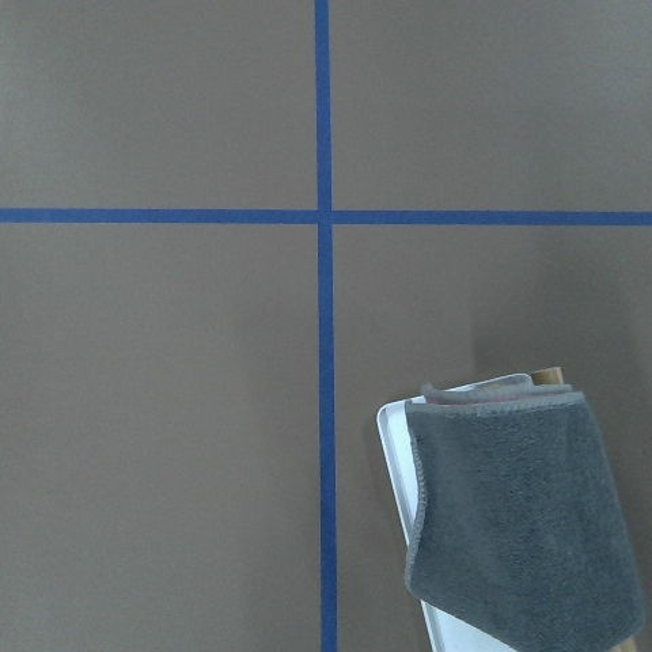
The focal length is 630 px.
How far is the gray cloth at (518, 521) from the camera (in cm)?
36.3
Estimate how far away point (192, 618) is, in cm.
38.9
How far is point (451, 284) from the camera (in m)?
0.415
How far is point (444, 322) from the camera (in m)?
0.413
